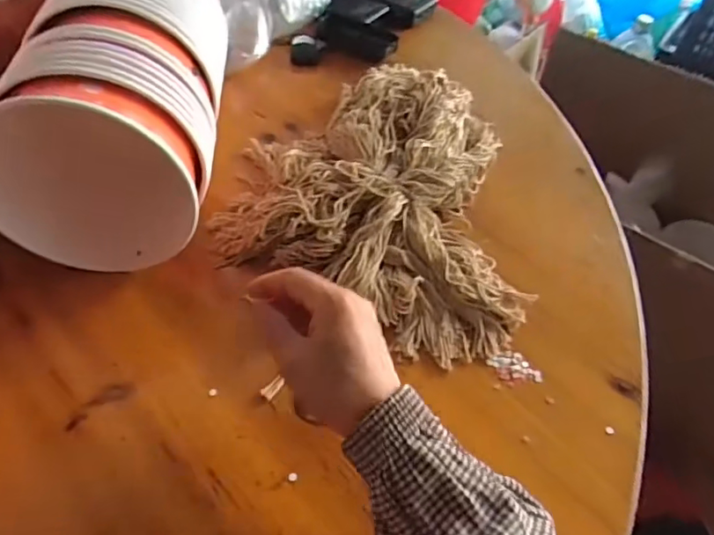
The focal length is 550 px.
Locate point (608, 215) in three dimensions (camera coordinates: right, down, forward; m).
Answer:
(0.253, -0.053, 0.548)

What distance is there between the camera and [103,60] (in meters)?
0.391

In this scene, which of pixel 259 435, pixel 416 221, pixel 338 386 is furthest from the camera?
pixel 416 221

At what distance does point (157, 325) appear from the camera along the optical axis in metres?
0.441

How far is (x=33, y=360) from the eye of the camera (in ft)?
1.355

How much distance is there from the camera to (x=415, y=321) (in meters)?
0.446

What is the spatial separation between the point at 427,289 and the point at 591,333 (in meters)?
0.144

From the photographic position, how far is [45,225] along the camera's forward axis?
0.431 meters

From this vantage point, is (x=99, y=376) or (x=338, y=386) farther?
(x=99, y=376)

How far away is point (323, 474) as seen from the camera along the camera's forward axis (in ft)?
1.227

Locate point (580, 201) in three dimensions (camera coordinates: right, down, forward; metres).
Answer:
(0.230, -0.067, 0.560)

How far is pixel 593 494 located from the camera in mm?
372

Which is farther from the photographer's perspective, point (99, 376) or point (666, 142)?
point (666, 142)

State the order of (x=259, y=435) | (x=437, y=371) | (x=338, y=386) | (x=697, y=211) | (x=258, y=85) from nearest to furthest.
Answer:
(x=338, y=386) < (x=259, y=435) < (x=437, y=371) < (x=258, y=85) < (x=697, y=211)

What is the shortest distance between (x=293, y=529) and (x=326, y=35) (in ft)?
1.988

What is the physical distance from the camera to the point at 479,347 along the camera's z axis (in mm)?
439

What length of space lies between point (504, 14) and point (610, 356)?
72.50 inches

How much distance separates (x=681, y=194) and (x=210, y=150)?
4.014ft

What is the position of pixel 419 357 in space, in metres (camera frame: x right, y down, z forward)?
(0.050, 0.071, 0.432)

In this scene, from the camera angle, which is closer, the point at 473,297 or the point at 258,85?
the point at 473,297

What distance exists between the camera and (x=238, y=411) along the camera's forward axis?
1.293 feet

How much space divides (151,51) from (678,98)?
1.250 meters

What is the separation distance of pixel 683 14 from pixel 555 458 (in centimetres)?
207.0
